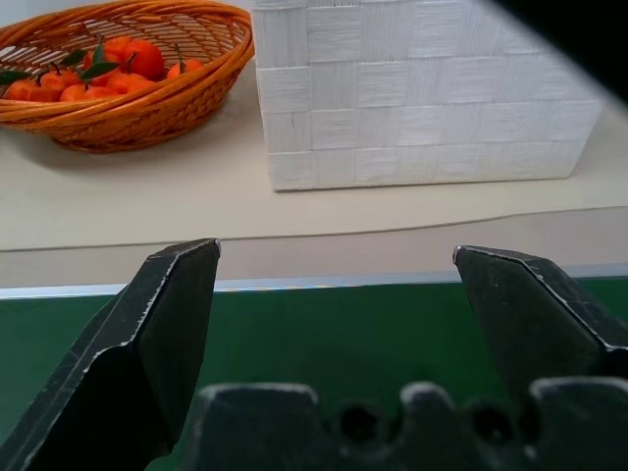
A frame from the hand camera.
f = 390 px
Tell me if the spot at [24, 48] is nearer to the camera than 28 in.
Yes
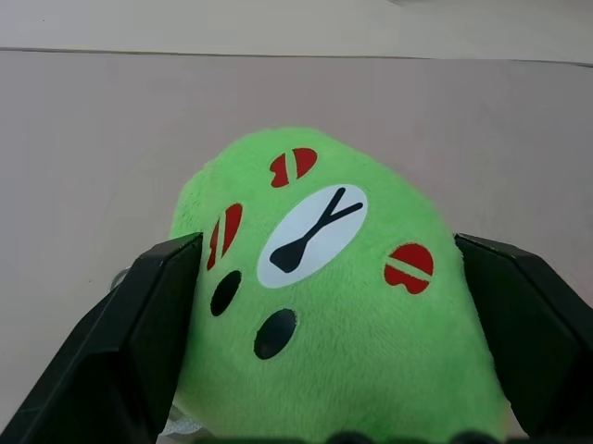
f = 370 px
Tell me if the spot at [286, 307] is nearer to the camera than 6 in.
Yes
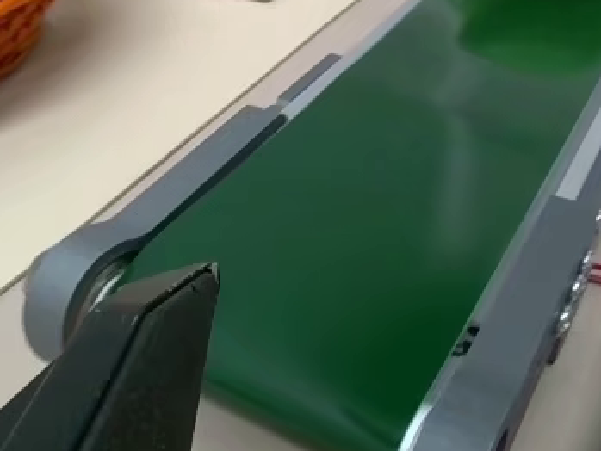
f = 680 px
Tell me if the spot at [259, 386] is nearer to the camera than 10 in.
Yes
